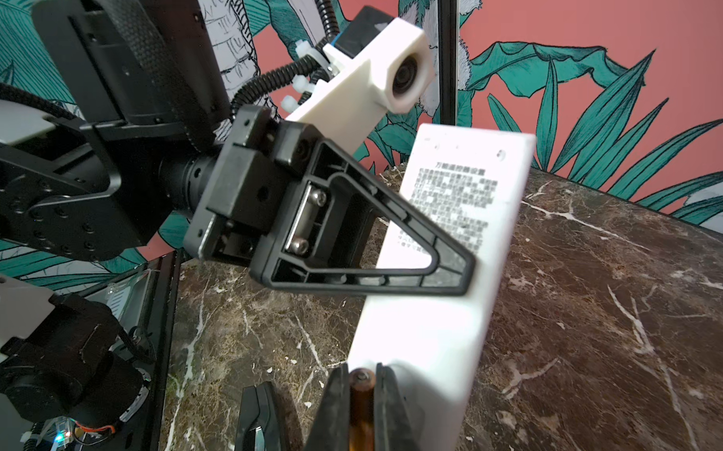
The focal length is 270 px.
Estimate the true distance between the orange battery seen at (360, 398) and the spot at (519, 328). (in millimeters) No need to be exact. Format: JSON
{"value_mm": 298}
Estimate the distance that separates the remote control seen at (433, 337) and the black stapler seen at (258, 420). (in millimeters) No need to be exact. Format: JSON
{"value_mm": 252}
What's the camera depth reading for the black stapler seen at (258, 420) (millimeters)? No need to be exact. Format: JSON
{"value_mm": 262}
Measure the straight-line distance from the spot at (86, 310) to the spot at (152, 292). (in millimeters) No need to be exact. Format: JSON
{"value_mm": 240}
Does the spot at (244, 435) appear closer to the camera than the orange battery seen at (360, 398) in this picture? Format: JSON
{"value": false}
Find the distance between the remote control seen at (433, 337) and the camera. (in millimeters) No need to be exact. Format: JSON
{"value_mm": 101}
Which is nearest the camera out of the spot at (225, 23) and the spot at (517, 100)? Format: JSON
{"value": "spot at (225, 23)"}
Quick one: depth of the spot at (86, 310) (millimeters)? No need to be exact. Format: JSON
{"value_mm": 273}
